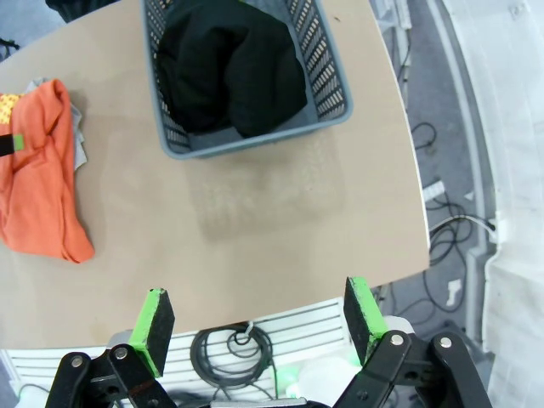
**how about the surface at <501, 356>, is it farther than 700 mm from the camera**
yes

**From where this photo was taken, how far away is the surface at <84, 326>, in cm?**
The surface at <84, 326> sits about 46.1 cm away.

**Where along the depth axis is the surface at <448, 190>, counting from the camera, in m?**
Roughly 1.400 m from the viewpoint.

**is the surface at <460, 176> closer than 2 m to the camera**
yes

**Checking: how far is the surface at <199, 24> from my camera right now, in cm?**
I'd say 26.5 cm.

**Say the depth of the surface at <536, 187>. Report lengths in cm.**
It's 103.8 cm away.

